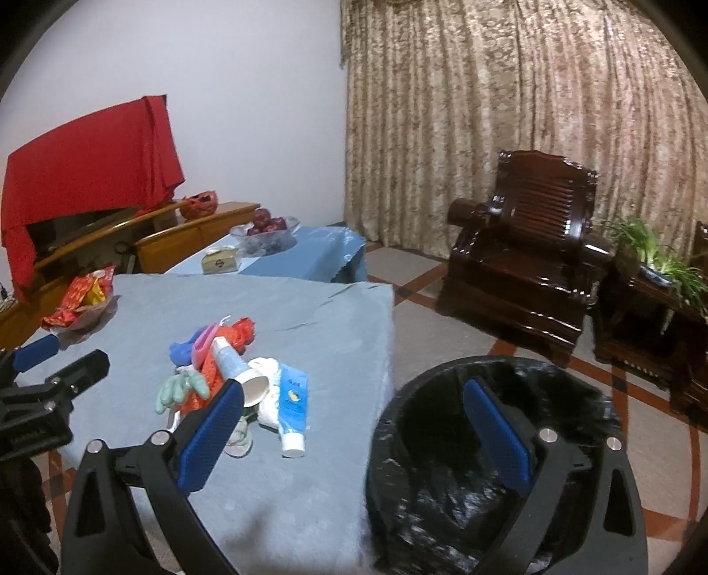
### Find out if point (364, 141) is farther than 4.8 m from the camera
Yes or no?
No

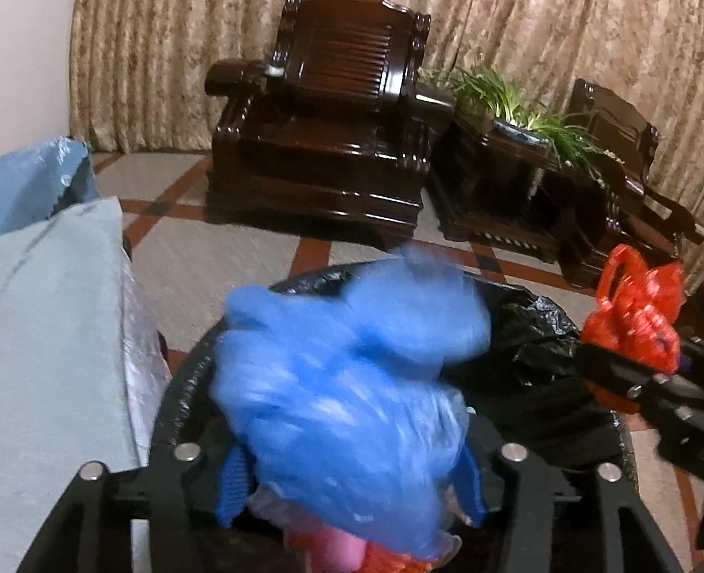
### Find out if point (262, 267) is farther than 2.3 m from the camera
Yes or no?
No

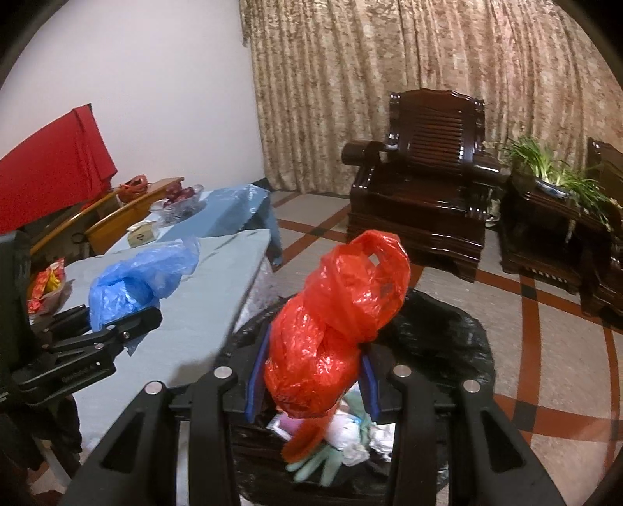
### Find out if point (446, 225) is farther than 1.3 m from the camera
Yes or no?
No

